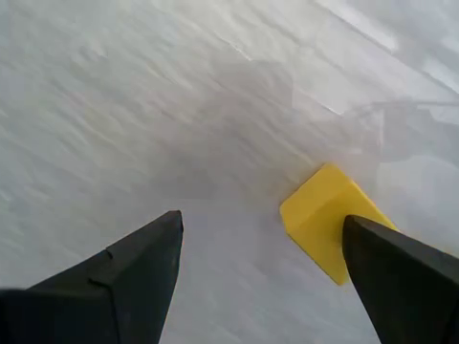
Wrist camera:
Required end-effector translation to the yellow block at (329, 227)?

Right by 2.2 centimeters / down by 0.0 centimeters / back by 0.1 centimeters.

